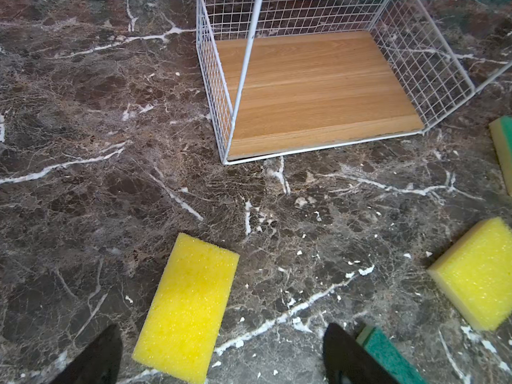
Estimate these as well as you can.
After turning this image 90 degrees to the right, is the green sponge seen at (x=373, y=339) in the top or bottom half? Bottom.
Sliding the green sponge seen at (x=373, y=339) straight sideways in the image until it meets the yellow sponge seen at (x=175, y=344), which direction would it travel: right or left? Left.
